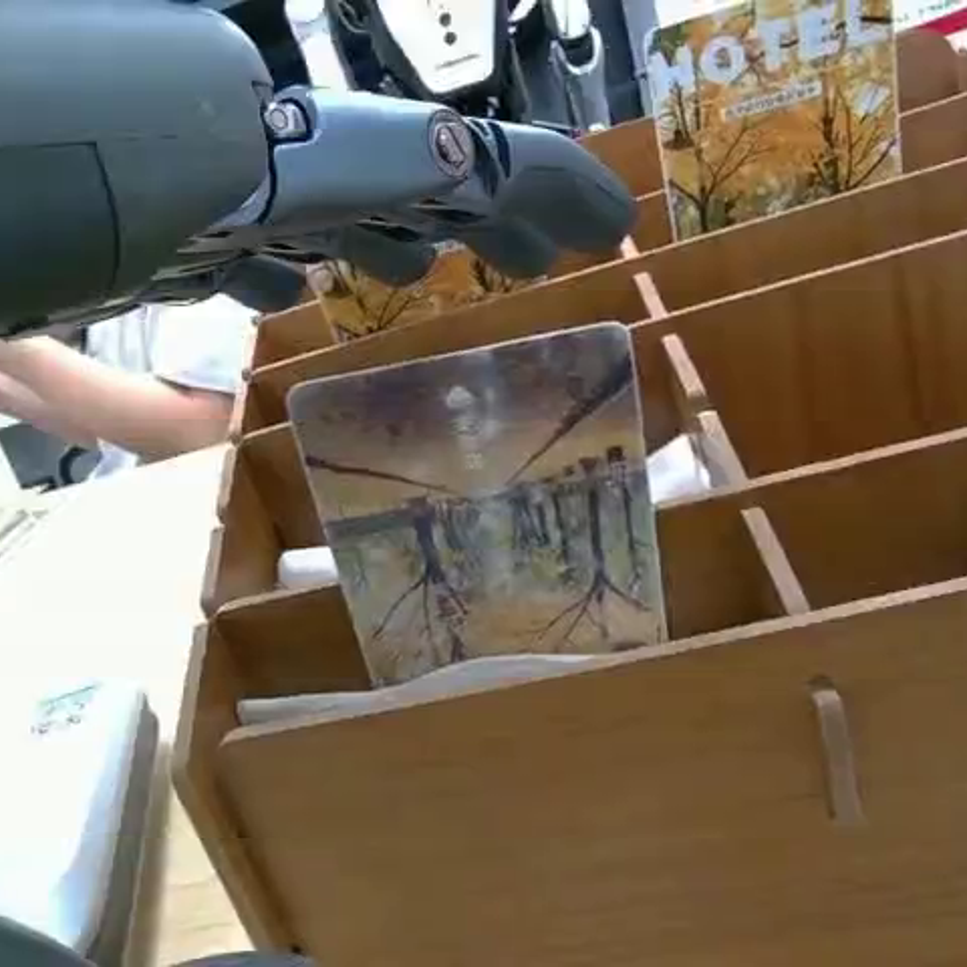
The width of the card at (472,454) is 0.049 meters.
